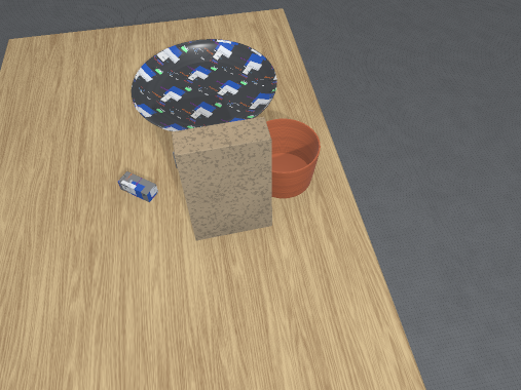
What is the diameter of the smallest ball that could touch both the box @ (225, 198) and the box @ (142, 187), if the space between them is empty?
7.0 centimetres.
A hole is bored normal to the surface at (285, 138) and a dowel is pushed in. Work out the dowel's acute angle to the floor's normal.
83°.
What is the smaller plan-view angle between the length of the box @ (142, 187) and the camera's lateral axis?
28°.
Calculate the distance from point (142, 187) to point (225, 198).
15.5 centimetres.
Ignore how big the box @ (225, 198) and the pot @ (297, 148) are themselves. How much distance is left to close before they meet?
0.9 centimetres.
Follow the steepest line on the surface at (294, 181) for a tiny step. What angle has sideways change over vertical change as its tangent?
7°.
